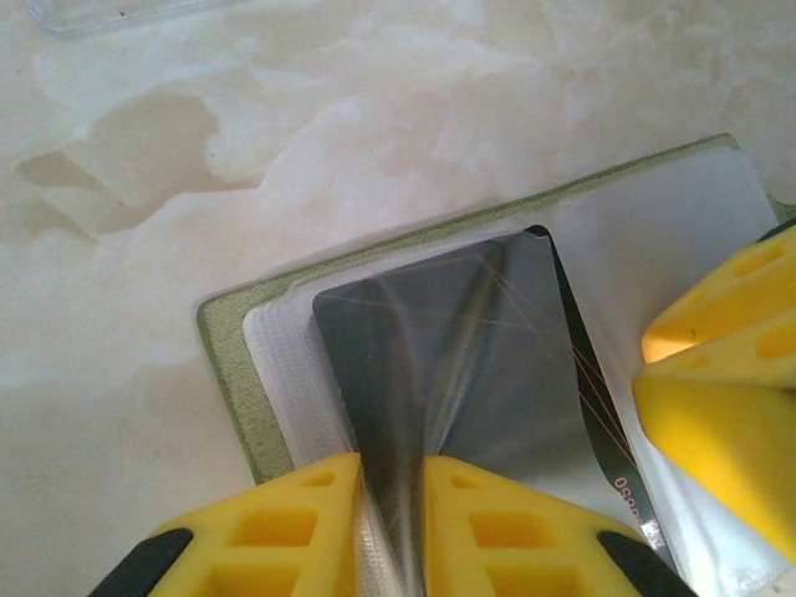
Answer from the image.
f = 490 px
How far are the tips of the gripper jaws from the dark credit card located at <460, 361> (centimeters)?
3.1 cm.
Distance of the card holder located at <230, 361> from the gripper fingertips (centimeters)?
4.1 cm.
